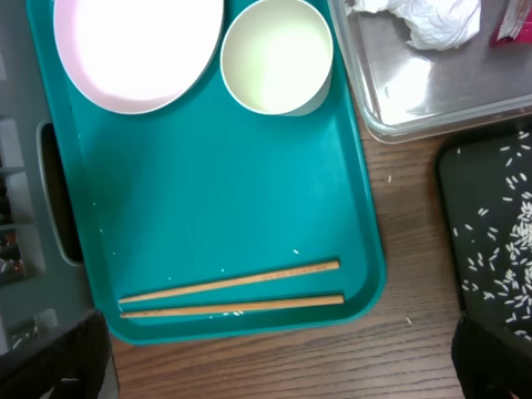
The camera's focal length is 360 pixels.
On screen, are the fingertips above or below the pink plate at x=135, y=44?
below
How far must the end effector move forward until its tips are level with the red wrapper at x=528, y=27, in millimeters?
183 mm
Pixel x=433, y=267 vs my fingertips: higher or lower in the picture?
higher
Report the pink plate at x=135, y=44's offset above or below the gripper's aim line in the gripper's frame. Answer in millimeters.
up 62 mm
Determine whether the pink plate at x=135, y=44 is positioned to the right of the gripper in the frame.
no
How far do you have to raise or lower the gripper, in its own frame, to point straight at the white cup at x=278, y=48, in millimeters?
up 62 mm
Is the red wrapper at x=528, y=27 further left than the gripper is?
no
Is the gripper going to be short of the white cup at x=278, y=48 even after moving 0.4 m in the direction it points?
no
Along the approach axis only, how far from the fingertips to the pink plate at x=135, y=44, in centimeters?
31.3 cm
